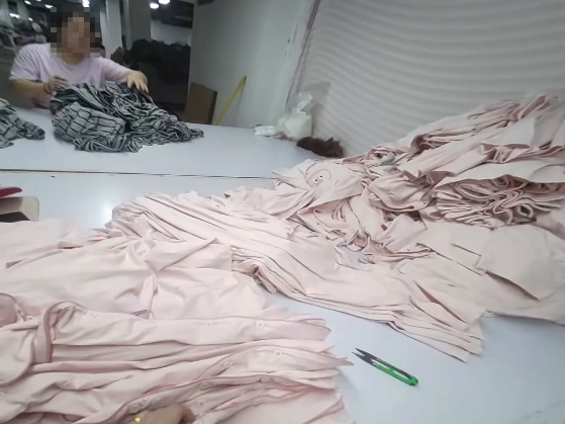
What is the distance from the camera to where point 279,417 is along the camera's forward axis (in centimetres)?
33.1

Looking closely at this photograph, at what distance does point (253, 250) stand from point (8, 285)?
1.317 feet

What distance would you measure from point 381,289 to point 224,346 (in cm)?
40.2

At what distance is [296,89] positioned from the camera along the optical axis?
97.11 inches

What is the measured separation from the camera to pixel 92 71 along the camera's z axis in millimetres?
1878

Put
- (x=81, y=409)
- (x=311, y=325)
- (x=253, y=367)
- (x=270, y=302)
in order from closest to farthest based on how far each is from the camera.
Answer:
(x=81, y=409)
(x=253, y=367)
(x=311, y=325)
(x=270, y=302)

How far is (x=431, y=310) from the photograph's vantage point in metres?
0.63

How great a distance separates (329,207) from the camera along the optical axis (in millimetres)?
1016

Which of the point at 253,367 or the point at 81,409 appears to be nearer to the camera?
the point at 81,409

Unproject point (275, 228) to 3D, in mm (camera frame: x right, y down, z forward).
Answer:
(-16, 51, 698)

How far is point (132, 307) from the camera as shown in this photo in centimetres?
41.5

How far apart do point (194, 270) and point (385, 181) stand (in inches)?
25.95

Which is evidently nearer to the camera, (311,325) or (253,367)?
(253,367)

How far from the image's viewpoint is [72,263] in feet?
1.45

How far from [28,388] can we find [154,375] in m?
0.13

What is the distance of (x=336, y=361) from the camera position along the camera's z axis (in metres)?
0.41

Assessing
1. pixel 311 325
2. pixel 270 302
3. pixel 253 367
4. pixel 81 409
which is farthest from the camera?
pixel 270 302

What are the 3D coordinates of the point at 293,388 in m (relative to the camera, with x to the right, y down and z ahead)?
(0.019, 0.307, 0.367)

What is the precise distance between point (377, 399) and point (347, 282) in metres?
0.31

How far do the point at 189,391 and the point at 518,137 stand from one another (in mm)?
900

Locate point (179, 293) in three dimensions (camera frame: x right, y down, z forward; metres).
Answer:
(-0.171, 0.178, 0.484)

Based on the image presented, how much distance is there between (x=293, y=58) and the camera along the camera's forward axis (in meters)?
2.56
